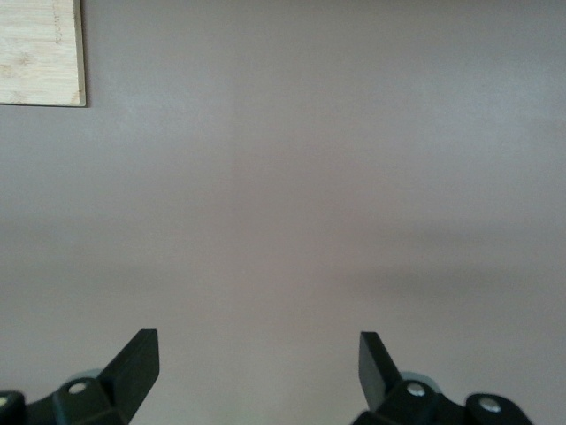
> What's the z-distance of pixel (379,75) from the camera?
52 centimeters
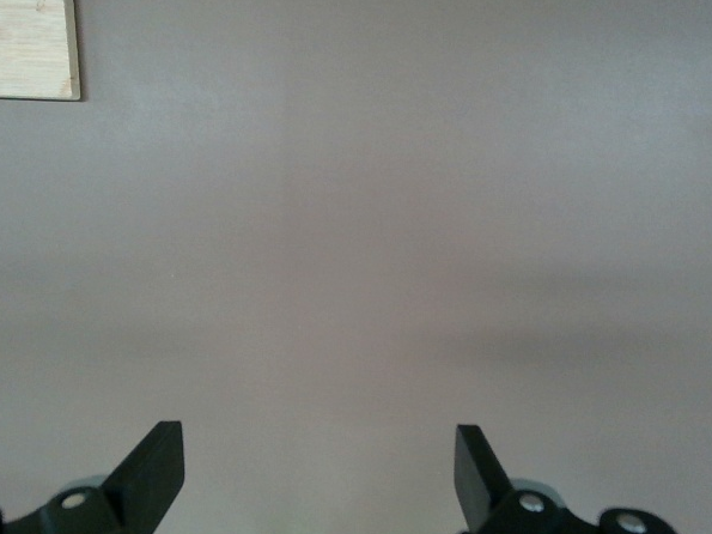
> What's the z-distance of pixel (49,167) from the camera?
55 centimeters
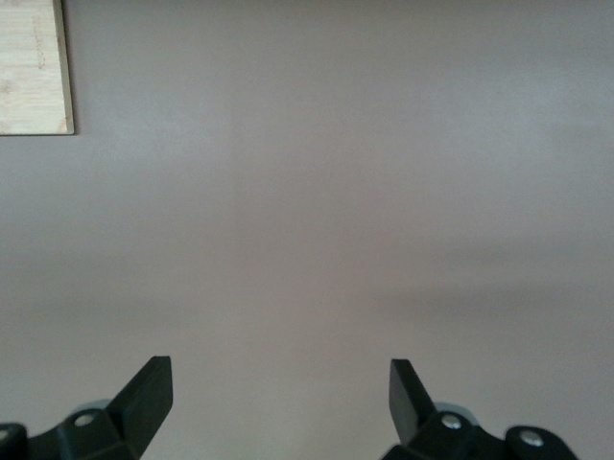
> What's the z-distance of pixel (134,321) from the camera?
60 centimeters
